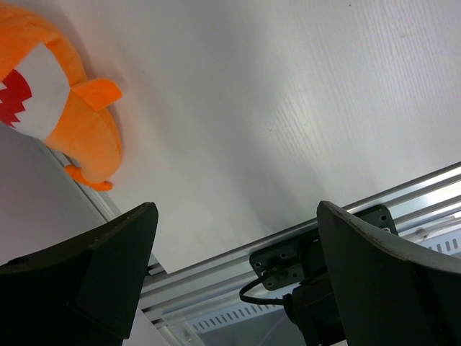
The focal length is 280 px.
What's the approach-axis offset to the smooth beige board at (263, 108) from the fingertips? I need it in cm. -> 18.4 centimeters.
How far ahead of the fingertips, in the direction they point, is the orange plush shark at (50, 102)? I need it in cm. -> 12.8 centimeters.
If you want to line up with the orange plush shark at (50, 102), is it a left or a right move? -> Left.
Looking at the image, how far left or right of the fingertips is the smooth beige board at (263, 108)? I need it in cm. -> Right: 3.1 centimeters.
